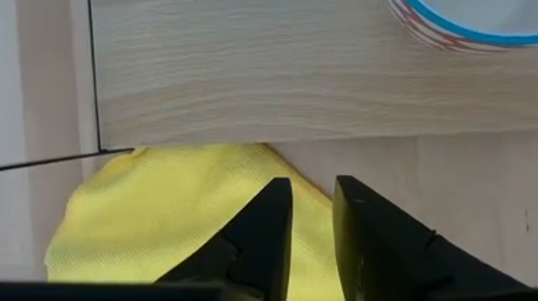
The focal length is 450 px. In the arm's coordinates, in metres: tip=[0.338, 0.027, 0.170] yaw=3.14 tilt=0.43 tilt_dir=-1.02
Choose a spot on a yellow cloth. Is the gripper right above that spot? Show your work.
Yellow cloth: pixel (174, 227)
Spot straight below the gripper: (357, 153)
Error right in the image: about -0.120 m
Error up in the image: about -0.050 m
Image right, in the arm's axes = (cos(yaw), sin(yaw)) = (cos(3.14), sin(3.14)) = (-1.000, 0.002)
Image up, in the arm's axes = (-sin(yaw), cos(yaw)) = (-0.002, -1.000)
Move = error right * image right + error up * image up = -0.120 * (-1.000, 0.002) + (-0.050) * (-0.002, -1.000) = (0.120, 0.050) m
Target = tip + move = (0.338, 0.027) + (0.120, 0.050) = (0.458, 0.077) m
Distance to move = sqrt(0.120^2 + 0.050^2) = 0.130 m
Lined up (within 0.02 m)? 0.130 >= 0.02, so no
